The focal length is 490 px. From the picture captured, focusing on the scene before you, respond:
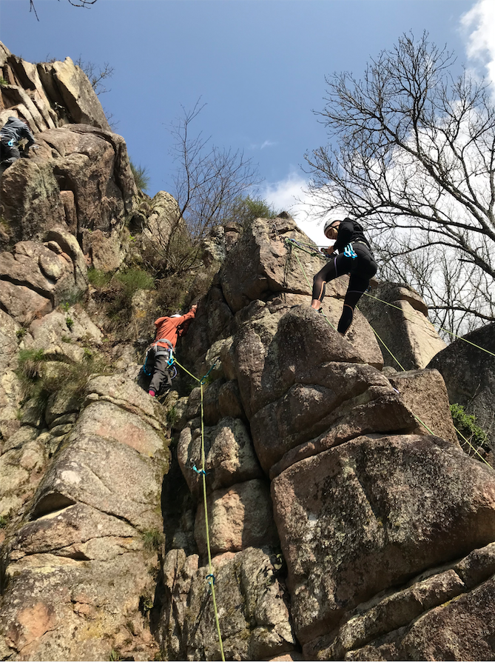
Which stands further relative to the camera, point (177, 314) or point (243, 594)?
point (177, 314)

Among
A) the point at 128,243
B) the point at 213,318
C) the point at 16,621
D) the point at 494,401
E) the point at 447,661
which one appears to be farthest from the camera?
the point at 128,243

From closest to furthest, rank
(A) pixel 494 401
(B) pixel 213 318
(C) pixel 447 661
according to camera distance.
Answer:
1. (C) pixel 447 661
2. (A) pixel 494 401
3. (B) pixel 213 318

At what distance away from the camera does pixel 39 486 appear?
5848 mm

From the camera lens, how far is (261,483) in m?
5.61

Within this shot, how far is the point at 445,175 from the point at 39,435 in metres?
12.1

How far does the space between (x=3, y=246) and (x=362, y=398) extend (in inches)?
308

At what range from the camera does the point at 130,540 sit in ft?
18.5

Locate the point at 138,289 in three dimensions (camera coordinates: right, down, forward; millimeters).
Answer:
(-2547, -962, 11461)

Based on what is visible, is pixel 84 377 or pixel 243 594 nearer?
pixel 243 594

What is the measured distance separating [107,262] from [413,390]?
8678mm

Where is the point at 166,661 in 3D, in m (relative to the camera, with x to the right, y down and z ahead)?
(-0.77, 3.14, 4.65)

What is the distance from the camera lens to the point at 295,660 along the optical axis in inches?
158

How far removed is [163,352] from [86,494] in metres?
3.13

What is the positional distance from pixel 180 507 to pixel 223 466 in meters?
1.00

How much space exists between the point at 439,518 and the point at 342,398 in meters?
1.64

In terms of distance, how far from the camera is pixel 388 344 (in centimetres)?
935

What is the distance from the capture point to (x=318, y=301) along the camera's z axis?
6.75m

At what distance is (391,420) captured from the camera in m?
4.72

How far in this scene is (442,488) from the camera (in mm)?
3932

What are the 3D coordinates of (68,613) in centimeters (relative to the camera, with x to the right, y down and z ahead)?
(-170, 268, 464)

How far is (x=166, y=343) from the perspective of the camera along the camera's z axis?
28.5 ft
